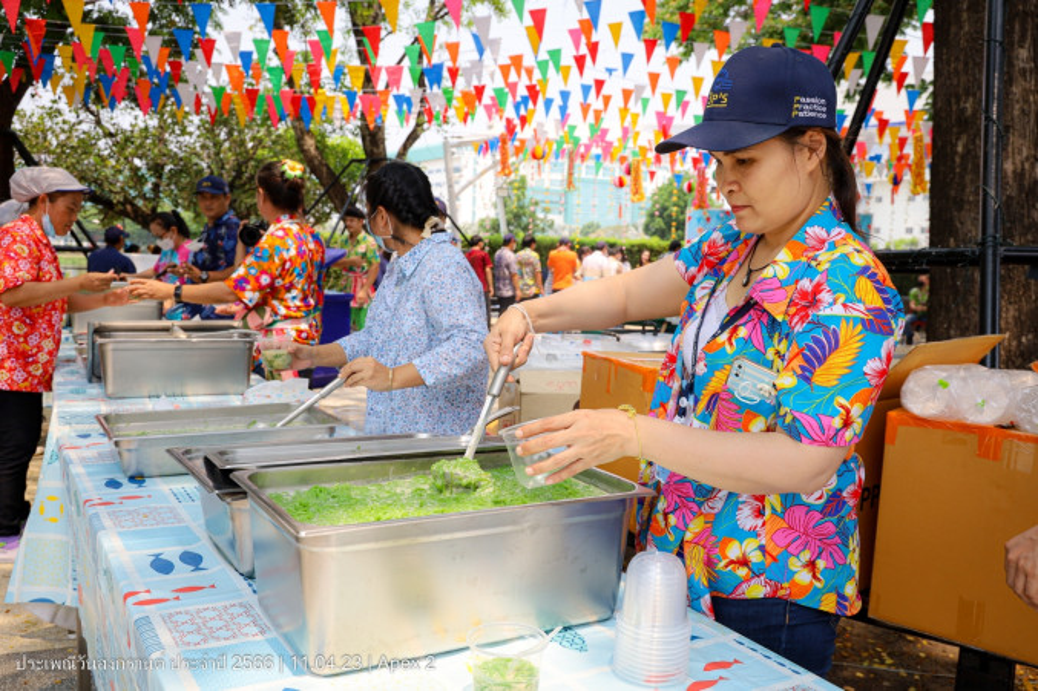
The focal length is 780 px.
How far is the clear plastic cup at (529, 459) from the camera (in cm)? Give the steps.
Opposite edges: (522, 422), (544, 485)
True size ≈ 9.3 cm
Size in the image = √((544 - 522)² + (485 - 422)²) = 67 px
Depth = focal length × true size / size in the image = 780 × 9.3 / 67 = 108.3 cm
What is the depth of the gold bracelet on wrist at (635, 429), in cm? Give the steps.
Opposite edges: (622, 404), (644, 460)
True size ≈ 8.3 cm
Size in the image = √((644 - 622)² + (460 - 404)²) = 60 px
Depth = focal length × true size / size in the image = 780 × 8.3 / 60 = 107.9 cm
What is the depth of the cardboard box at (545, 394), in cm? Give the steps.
Opposite edges: (520, 393), (580, 393)
True size ≈ 31.2 cm
Size in the image = 580 - 520 = 60 px
Depth = focal length × true size / size in the image = 780 × 31.2 / 60 = 405.6 cm
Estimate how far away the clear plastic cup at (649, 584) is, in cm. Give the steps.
Opposite edges: (653, 549), (653, 627)
True size ≈ 9.8 cm
Size in the image = 627 - 549 = 78 px
Depth = focal length × true size / size in the image = 780 × 9.8 / 78 = 98.0 cm
